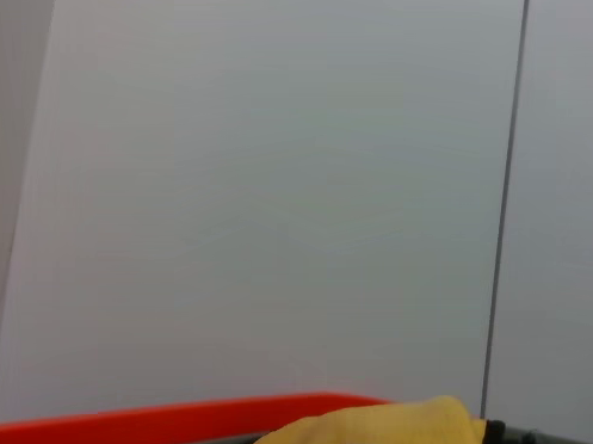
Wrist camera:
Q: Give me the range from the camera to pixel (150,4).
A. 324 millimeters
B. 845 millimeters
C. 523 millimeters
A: C. 523 millimeters
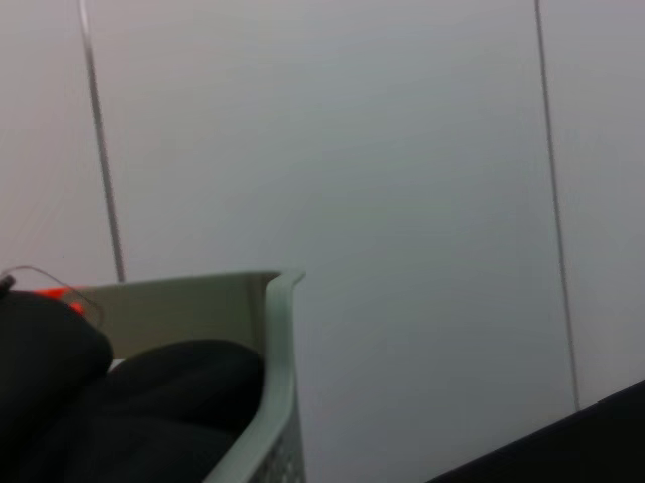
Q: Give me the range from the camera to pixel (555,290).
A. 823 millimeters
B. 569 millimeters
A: B. 569 millimeters
